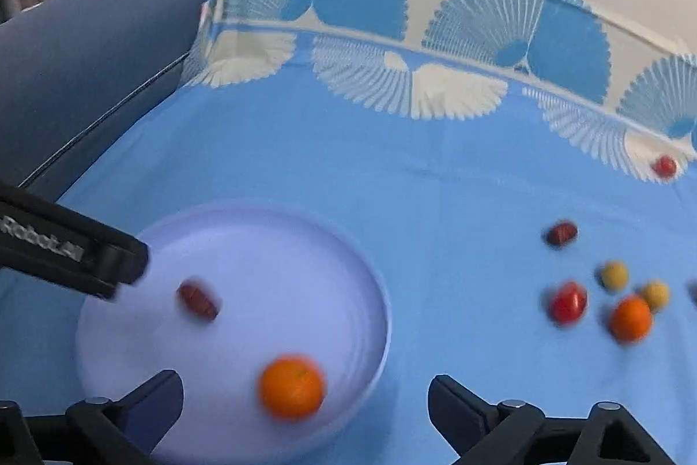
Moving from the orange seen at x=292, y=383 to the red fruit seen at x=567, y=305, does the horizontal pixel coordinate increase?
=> Yes.
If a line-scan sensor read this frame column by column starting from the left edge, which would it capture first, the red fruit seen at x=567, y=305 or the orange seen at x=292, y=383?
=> The orange.
